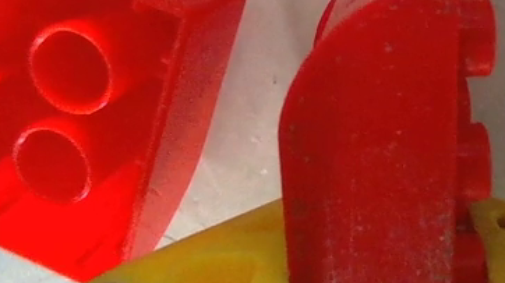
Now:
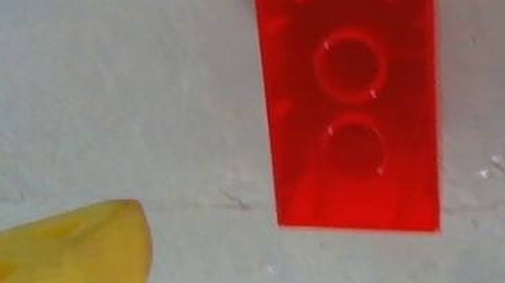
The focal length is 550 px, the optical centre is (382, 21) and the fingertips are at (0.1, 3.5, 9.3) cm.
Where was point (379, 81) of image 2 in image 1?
[105, 99]
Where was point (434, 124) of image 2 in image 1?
[148, 179]
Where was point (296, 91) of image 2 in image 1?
[9, 65]
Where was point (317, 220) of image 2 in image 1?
out of view
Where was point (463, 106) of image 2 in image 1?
[238, 149]
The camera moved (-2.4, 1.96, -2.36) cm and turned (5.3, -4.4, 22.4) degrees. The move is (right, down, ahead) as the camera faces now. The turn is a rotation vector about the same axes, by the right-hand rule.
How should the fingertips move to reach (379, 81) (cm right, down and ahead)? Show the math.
Same point in image 1: (105, 99)
Lens distortion: small
Corrected for the turn = (105, 99) rotated by (-5.3, 4.4, -22.4) degrees = (208, 239)
Shift in x = 208 - 379 = -171 px
Pixels from centre = 208 - 382 = -174 px
Depth = (focal length · move right - pixels from centre · move ahead) / shift = (550 · (-2.4) - (-174) · (-2.36)) / (-171) = (-1320 - 410.64) / (-171) = -1730.64 / (-171) = 10.1 cm
Right of the camera = (x - centre x) · depth / focal length = (379 - 382) · 10.1 / 550 = -0.1 cm
Down from the camera = (y - centre y) · depth / focal length = (81 - 21) · 10.1 / 550 = 1.1 cm
Offset = (right, down, depth) - fingertips = (-0.1, 1.1, 10.1) - (0.1, 3.5, 9.3) = (-0.2, -2.4, 0.8) cm
Between the fingers? no
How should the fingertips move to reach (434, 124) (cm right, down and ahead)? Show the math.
Same point in image 1: (148, 179)
Lens distortion: small
Corrected for the turn = (148, 179) rotated by (-5.3, 4.4, -22.4) degrees = (275, 301)
Shift in y = 301 - 124 = 177 px
Pixels from centre = 301 - 21 = 280 px
Depth = (focal length · move down - pixels from centre · move ahead) / shift = (550 · 1.96 - 280 · (-2.36)) / 177 = (1078 - (-660.8)) / 177 = 1738.8 / 177 = 9.8 cm
Right of the camera = (x - centre x) · depth / focal length = (434 - 382) · 9.8 / 550 = 0.9 cm
Down from the camera = (y - centre y) · depth / focal length = (124 - 21) · 9.8 / 550 = 1.8 cm
Offset = (right, down, depth) - fingertips = (0.9, 1.8, 9.8) - (0.1, 3.5, 9.3) = (0.8, -1.7, 0.5) cm
Between the fingers? maybe
